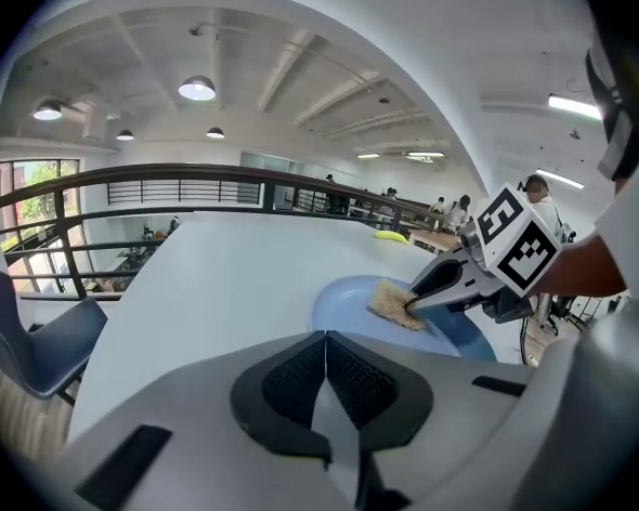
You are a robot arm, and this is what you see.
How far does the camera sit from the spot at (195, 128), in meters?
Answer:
Roughly 3.821 m from the viewpoint.
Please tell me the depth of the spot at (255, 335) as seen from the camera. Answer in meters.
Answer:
The spot at (255, 335) sits about 0.173 m away.
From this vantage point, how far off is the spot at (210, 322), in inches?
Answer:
6.8 in, roughly.
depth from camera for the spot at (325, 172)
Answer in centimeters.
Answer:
Its depth is about 628.4 cm.
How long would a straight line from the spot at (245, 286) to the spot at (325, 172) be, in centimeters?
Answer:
Best guess: 696.4 cm.
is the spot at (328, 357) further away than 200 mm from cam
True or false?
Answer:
False.
